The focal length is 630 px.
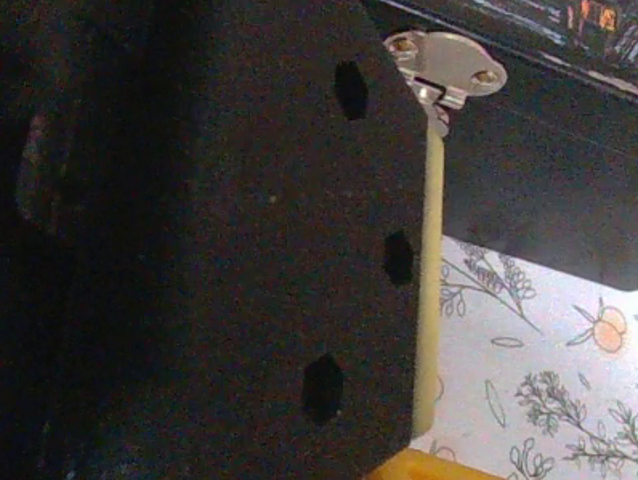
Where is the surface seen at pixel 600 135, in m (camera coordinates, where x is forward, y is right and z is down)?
(0.125, 0.055, -0.020)

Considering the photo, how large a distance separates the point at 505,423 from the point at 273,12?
0.523 feet

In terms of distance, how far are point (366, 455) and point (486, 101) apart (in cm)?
8.2

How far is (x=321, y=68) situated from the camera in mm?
57

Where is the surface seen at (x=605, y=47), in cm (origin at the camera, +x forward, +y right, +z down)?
(11.4, 5.2, -3.5)

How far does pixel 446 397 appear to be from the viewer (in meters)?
0.178

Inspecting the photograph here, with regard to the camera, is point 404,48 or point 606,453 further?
point 606,453

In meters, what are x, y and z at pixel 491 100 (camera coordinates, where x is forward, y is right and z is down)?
(0.119, 0.032, -0.026)

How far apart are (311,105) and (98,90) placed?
0.062 feet

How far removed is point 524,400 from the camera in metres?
0.186

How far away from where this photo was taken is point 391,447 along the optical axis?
61 millimetres

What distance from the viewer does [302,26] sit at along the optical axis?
0.055m

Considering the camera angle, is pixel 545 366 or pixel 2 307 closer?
pixel 2 307

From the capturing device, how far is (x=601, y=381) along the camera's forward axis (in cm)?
19.7

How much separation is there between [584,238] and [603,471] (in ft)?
0.236

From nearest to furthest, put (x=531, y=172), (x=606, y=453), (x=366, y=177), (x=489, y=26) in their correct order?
(x=366, y=177) → (x=489, y=26) → (x=531, y=172) → (x=606, y=453)

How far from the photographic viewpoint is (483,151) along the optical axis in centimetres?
13.8

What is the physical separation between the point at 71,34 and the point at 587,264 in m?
0.179

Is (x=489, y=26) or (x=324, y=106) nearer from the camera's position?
(x=324, y=106)

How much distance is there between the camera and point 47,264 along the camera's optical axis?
4.1 centimetres

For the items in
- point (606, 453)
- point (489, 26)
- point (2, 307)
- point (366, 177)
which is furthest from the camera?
point (606, 453)

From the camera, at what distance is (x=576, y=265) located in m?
0.193
